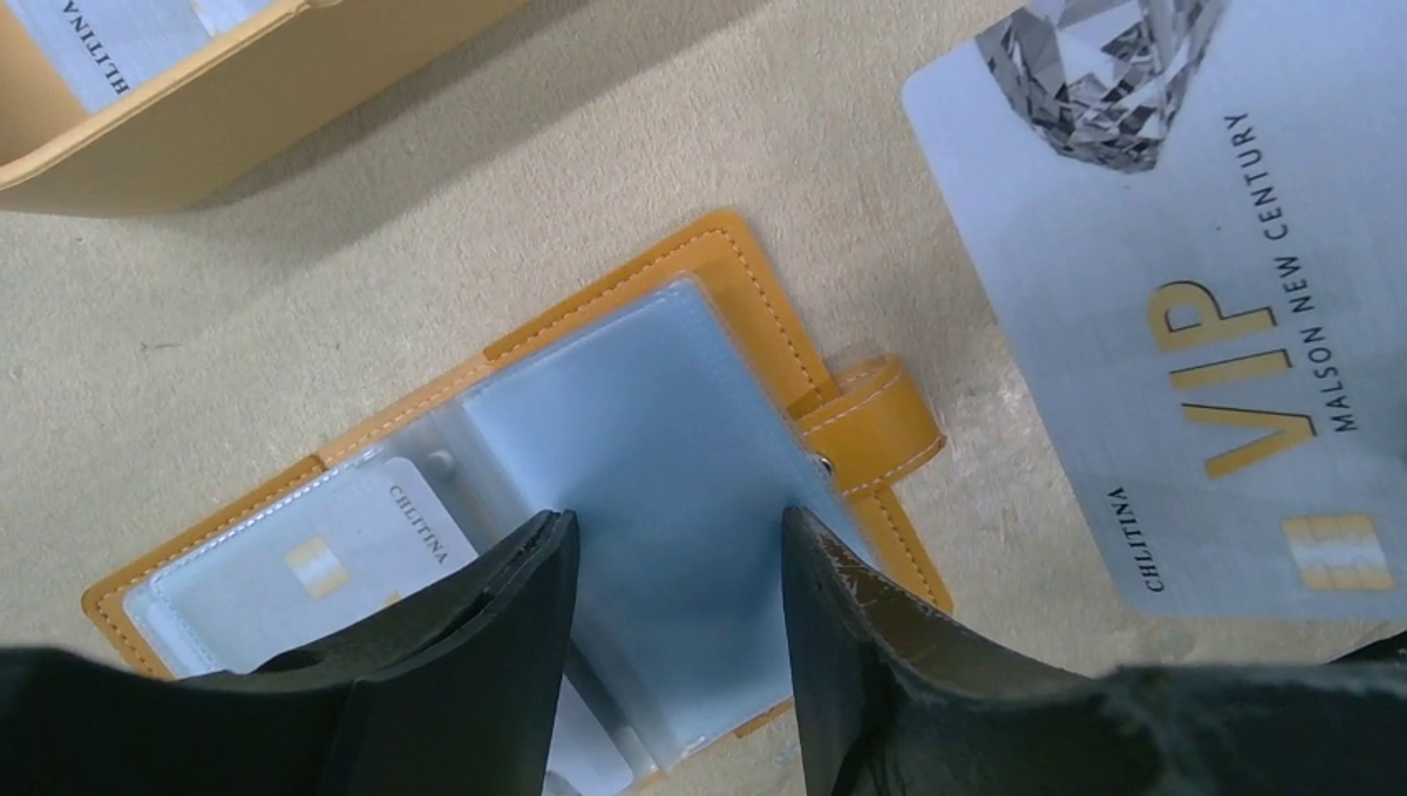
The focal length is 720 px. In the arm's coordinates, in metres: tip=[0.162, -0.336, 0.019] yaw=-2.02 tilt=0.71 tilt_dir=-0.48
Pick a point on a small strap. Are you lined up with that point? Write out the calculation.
Small strap: pixel (871, 431)
Where the gripper would land if lowered straight down: (676, 525)
Offset right in the picture ~ 0.039 m
Offset up in the picture ~ 0.021 m
Picture right, in the arm's axes = (cos(yaw), sin(yaw)) = (cos(-2.02), sin(-2.02)) = (-0.434, -0.901)
Picture up, in the arm's axes = (-sin(yaw), cos(yaw)) = (0.901, -0.434)
Move = offset right * picture right + offset up * picture up = 0.039 * (-0.434, -0.901) + 0.021 * (0.901, -0.434) = (0.002, -0.044) m
Target = tip + move = (0.162, -0.336) + (0.002, -0.044) = (0.164, -0.380) m
Length of the move = sqrt(0.002**2 + (-0.044)**2) = 0.044 m
Lined up (within 0.02 m)? 0.044 >= 0.02, so no
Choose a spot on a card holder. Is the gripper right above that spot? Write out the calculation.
Card holder: pixel (730, 266)
Where the gripper would land if lowered straight down: (676, 525)
Offset right in the picture ~ 0.011 m
Offset up in the picture ~ 0.053 m
Picture right, in the arm's axes = (cos(yaw), sin(yaw)) = (cos(-2.02), sin(-2.02)) = (-0.434, -0.901)
Picture up, in the arm's axes = (-sin(yaw), cos(yaw)) = (0.901, -0.434)
Move = offset right * picture right + offset up * picture up = 0.011 * (-0.434, -0.901) + 0.053 * (0.901, -0.434) = (0.043, -0.033) m
Target = tip + move = (0.162, -0.336) + (0.043, -0.033) = (0.205, -0.369) m
Length of the move = sqrt(0.043**2 + (-0.033)**2) = 0.054 m
Lined up (within 0.02 m)? 0.054 >= 0.02, so no
